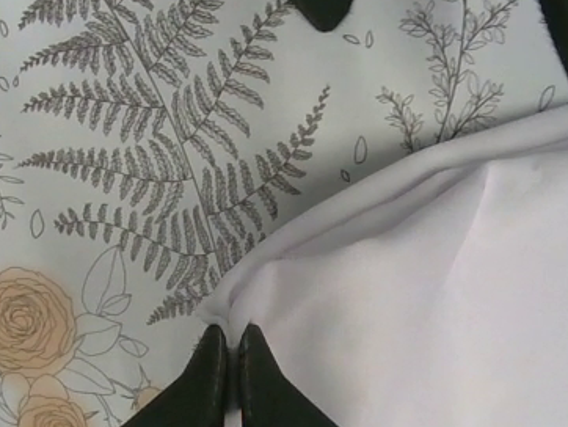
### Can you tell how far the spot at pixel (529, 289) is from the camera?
Depth: 7.8 inches.

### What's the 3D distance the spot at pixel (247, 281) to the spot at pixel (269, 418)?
Looks like 4.1 inches.

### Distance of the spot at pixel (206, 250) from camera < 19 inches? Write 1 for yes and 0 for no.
1

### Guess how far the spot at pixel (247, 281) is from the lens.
Around 7.5 inches.

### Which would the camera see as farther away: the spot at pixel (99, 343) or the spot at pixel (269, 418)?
The spot at pixel (99, 343) is further.

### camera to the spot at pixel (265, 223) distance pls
About 8.0 inches from the camera.

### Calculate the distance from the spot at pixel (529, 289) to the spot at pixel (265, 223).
That's roughly 3.4 inches.

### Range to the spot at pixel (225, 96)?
Close to 7.7 inches.

